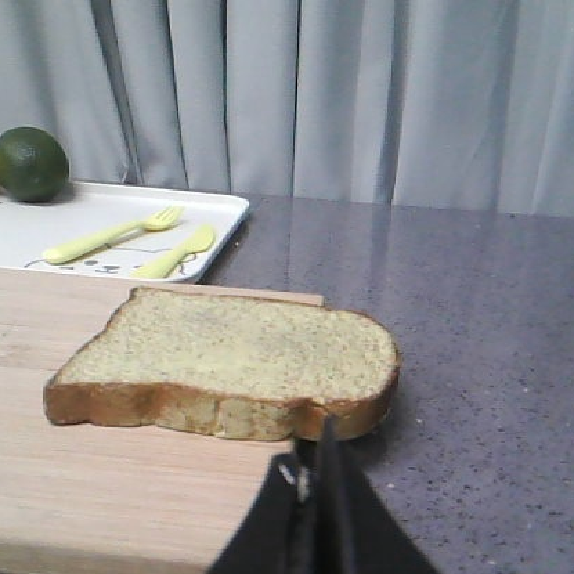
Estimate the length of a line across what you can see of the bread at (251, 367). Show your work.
Physical size ≈ 14.0 cm
Edges: (75, 353), (396, 379)
Size in pixels = √((396 − 75)² + (379 − 353)²) = 322 px
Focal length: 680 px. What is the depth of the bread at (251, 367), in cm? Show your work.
Depth = focal length × physical size ÷ size in pixels = 680 × 14.0 ÷ 322 = 29.6 cm
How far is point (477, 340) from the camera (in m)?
0.425
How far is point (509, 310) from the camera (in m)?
0.477
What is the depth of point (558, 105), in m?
0.667
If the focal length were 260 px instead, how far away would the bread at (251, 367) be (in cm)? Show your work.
Depth = focal length × physical size ÷ size in pixels = 260 × 14.0 ÷ 322 = 11.3 cm
